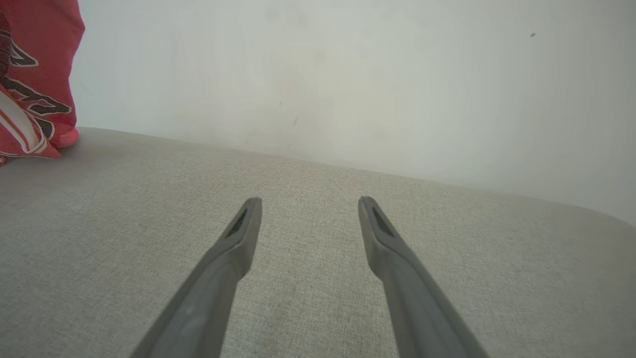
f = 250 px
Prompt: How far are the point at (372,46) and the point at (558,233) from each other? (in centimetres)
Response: 37.0 cm

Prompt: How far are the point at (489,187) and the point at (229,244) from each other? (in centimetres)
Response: 55.6 cm

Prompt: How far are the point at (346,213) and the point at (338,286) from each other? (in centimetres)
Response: 8.8 cm

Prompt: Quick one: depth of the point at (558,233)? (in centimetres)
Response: 26.4 cm

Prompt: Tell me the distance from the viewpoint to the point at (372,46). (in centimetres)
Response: 41.5 cm

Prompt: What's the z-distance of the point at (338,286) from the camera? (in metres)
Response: 0.183 m

